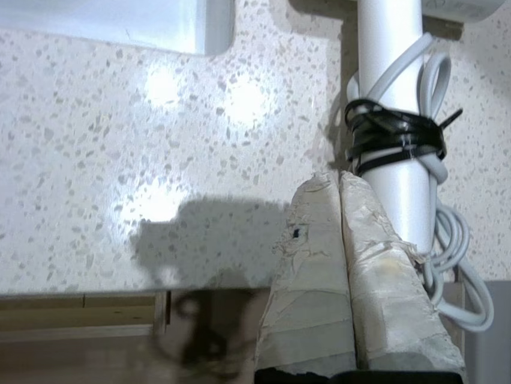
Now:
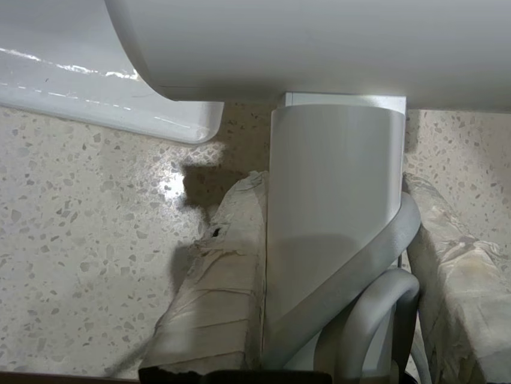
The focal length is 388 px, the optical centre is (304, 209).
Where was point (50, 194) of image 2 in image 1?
[78, 111]
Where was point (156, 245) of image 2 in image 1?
[188, 154]
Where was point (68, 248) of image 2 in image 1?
[102, 163]
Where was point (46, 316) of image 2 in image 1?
[89, 234]
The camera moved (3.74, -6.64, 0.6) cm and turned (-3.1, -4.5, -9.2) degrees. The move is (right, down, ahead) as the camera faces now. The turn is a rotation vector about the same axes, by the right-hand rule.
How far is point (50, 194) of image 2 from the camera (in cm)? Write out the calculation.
In image 1: (78, 111)
Lens distortion: small
Without the rotation = (78, 111) rotated by (3.1, 4.5, 9.2) degrees = (133, 61)
Disparity in y = 61 - 194 = -133 px
Pixels from centre = 61 - 209 = -148 px
Depth = (focal length · move down - pixels from centre · move ahead) / disparity = (388 · (-6.64) - (-148) · 0.6) / (-133) = (-2576.32 - (-88.8)) / (-133) = -2487.52 / (-133) = 18.7 cm
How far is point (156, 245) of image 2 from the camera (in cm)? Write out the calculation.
In image 1: (188, 154)
Lens distortion: small
Without the rotation = (188, 154) rotated by (3.1, 4.5, 9.2) degrees = (231, 118)
Disparity in y = 118 - 245 = -127 px
Pixels from centre = 118 - 209 = -91 px
Depth = (focal length · move down - pixels from centre · move ahead) / disparity = (388 · (-6.64) - (-91) · 0.6) / (-127) = (-2576.32 - (-54.6)) / (-127) = -2521.72 / (-127) = 19.9 cm
